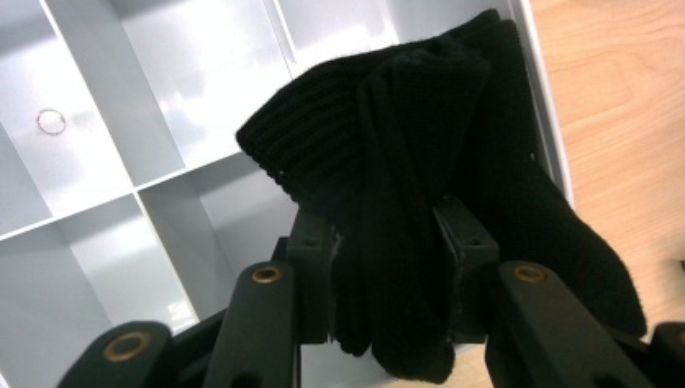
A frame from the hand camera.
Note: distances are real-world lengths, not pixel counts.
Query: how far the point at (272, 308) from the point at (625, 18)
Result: 8.9 in.
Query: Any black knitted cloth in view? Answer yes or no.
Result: Yes.
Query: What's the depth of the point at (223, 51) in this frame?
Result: 6.2 in.
